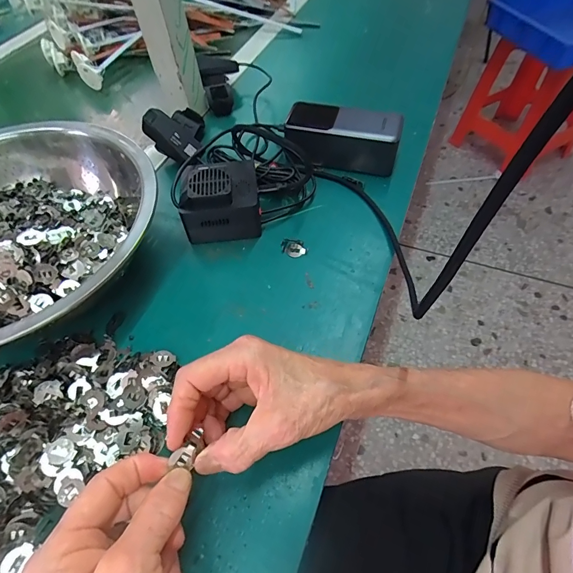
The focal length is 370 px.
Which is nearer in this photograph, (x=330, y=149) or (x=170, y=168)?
(x=330, y=149)

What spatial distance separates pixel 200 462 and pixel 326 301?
173 millimetres

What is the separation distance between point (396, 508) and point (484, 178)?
157.0 centimetres

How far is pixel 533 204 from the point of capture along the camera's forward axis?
1450 mm

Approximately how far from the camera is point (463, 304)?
3.954ft

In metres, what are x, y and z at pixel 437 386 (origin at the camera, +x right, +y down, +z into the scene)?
(0.110, 0.073, 0.265)

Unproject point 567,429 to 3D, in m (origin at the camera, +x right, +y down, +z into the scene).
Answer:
(0.219, 0.111, 0.285)

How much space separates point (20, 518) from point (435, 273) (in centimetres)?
127.0

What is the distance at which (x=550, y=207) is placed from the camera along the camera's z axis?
141.5cm

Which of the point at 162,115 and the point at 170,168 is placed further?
the point at 170,168

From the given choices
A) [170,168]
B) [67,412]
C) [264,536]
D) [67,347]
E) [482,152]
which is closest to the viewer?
[264,536]

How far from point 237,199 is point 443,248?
1186 mm

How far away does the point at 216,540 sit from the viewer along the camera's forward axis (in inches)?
9.35

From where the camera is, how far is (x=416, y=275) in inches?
50.32

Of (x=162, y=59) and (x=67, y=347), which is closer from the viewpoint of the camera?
(x=67, y=347)

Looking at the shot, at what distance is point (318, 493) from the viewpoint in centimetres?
24.8

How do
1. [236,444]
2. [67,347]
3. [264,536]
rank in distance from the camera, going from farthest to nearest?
[67,347] → [264,536] → [236,444]

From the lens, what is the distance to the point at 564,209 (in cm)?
143.8

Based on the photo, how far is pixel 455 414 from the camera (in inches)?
10.95

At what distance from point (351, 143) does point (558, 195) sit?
57.77 inches

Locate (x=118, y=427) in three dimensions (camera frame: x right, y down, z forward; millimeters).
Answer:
(-124, 104, 270)

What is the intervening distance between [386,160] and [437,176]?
1333 mm

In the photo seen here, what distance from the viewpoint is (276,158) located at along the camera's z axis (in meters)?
0.44
